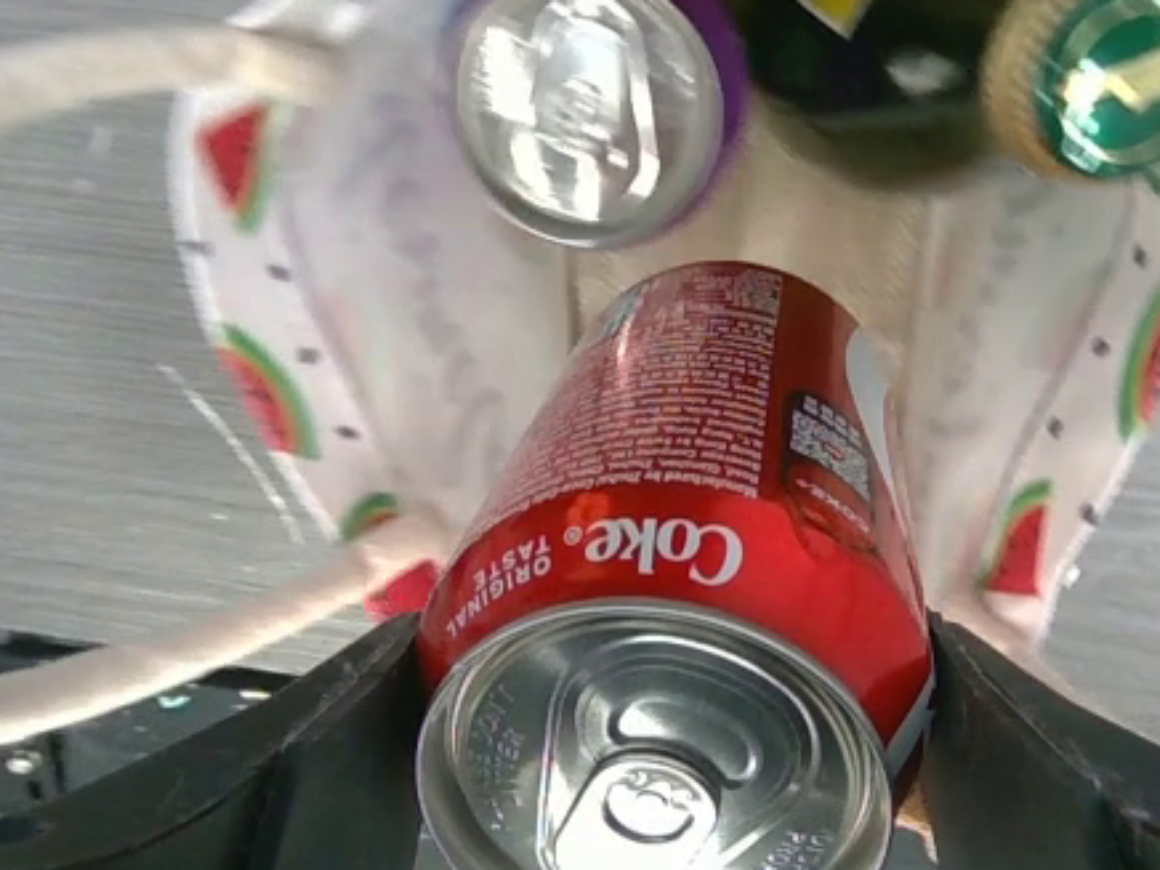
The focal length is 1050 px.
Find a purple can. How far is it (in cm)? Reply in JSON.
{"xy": [602, 65], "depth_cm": 20.3}
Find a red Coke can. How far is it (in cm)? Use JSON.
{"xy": [679, 658], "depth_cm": 10.9}
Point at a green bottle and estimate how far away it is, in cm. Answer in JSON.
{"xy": [927, 38], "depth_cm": 18.4}
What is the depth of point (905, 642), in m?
0.118
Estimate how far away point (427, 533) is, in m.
0.236
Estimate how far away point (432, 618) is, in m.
0.121
